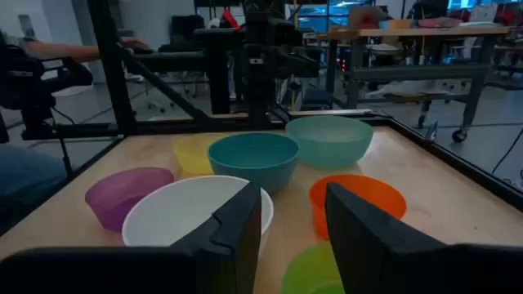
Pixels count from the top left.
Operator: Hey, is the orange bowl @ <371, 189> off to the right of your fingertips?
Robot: yep
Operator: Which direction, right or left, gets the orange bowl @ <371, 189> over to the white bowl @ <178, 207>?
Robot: left
